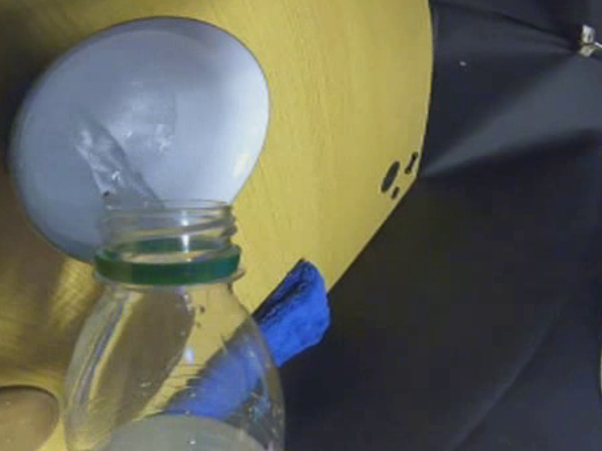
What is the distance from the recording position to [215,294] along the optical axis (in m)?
0.094

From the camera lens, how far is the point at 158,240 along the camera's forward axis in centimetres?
8.5

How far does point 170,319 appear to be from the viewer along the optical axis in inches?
3.40

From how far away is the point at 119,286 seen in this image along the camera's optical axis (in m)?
0.086

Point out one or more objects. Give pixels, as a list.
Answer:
- clear water bottle (172, 386)

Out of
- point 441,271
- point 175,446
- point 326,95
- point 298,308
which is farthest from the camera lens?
point 441,271

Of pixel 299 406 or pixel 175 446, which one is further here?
pixel 299 406

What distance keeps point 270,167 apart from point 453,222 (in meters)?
0.456

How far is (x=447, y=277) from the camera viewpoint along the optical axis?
22.04 inches

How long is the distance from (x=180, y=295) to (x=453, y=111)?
2.396 ft

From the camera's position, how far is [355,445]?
41.4 cm

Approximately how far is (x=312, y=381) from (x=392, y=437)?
0.456 ft

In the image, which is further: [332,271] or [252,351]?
[332,271]

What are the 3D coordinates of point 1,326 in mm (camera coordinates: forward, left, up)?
(118, 114, -39)

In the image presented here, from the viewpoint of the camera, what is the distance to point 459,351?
0.477m

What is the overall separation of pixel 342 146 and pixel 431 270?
0.308 meters

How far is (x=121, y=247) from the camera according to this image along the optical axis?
0.086 metres

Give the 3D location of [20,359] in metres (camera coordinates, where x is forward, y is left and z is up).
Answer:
(0.131, 0.118, -0.061)
